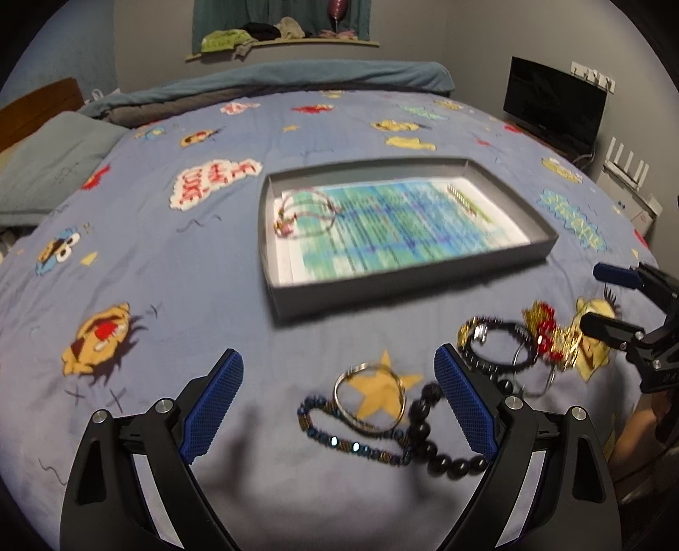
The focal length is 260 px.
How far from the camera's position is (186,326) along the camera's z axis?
0.186 metres

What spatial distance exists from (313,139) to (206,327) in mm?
416

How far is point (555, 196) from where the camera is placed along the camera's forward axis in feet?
1.119

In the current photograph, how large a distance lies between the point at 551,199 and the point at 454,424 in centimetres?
42.7

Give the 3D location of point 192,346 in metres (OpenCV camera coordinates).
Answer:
(-0.112, 0.050, 0.171)

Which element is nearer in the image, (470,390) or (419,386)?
(470,390)

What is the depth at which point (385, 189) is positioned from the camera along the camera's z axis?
12.61 inches

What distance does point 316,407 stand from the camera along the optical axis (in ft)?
0.491

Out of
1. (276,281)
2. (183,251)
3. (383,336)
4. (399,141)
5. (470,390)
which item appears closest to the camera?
(470,390)

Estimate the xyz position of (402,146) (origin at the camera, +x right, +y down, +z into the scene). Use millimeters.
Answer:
(118, -250, 431)

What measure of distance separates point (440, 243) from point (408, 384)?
0.149 m

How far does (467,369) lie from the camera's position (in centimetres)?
8.9

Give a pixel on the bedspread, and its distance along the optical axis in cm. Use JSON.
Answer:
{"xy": [178, 297], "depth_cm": 20.7}

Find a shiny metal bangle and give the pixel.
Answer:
[368,396]

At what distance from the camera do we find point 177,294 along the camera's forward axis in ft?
0.682

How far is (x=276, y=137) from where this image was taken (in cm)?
47.7

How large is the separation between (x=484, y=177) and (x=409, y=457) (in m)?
0.351

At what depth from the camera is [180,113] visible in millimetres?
752

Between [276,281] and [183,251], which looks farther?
[183,251]
